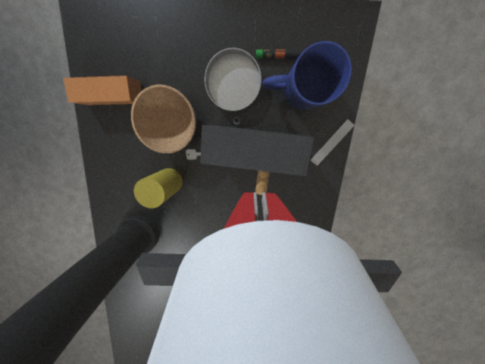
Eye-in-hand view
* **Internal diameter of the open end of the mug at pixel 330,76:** 7.2 centimeters
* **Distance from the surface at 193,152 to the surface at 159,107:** 10.0 centimeters
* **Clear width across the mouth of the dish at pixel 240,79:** 9.4 centimeters
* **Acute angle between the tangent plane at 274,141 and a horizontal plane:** 0 deg
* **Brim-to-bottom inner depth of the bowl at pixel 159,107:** 5.1 centimeters
